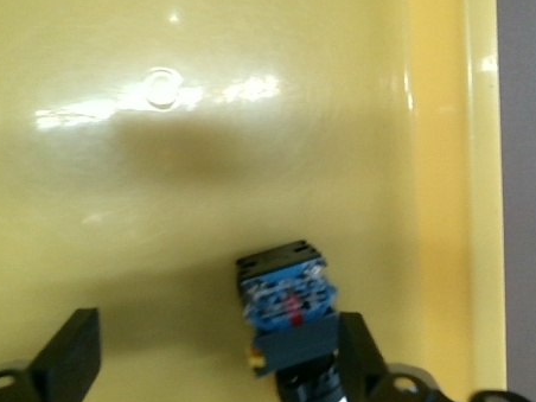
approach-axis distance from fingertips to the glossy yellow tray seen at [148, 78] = 4 centimetres.
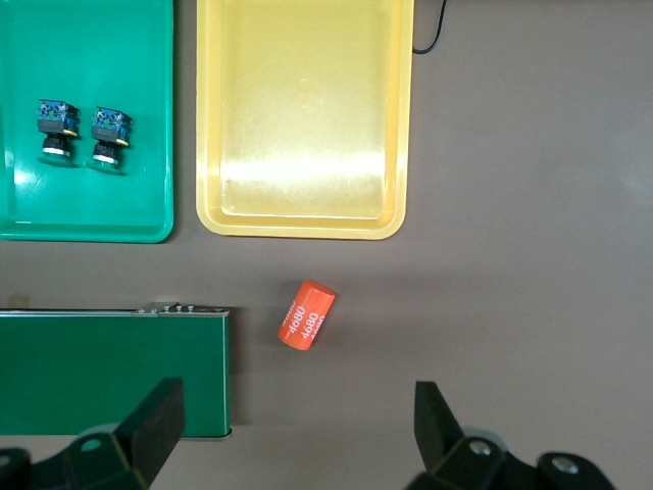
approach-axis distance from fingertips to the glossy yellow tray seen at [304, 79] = 38 centimetres.
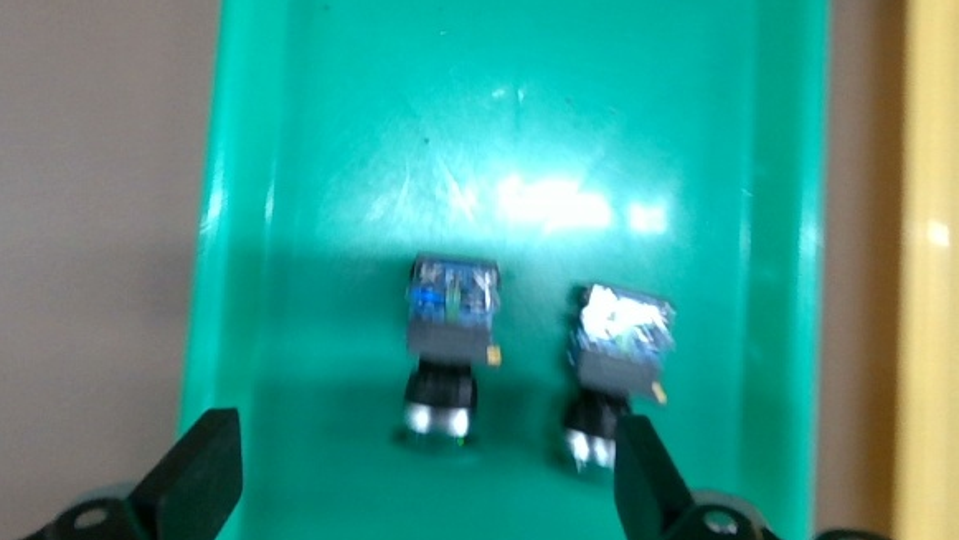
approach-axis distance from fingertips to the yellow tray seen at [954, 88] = 13 centimetres.
